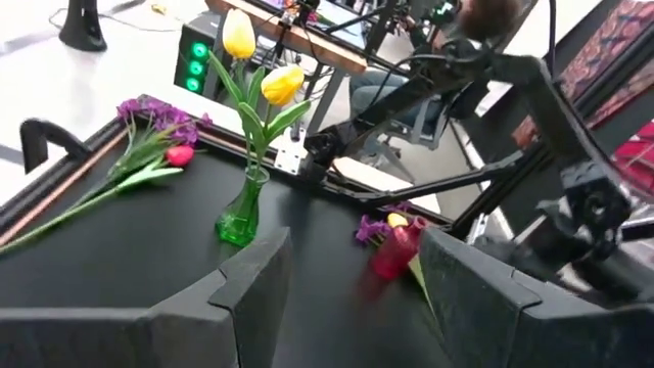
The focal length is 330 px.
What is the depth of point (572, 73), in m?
2.543
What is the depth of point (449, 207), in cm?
83.7
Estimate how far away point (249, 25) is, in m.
0.349
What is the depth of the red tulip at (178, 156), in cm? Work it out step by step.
True span ~ 4.3 cm
Opposite edges: (166, 156), (192, 156)
Span in the image = 192 - 166 = 26 px
Depth = focal length * true span / span in the image = 330 * 4.3 / 26 = 54.6 cm
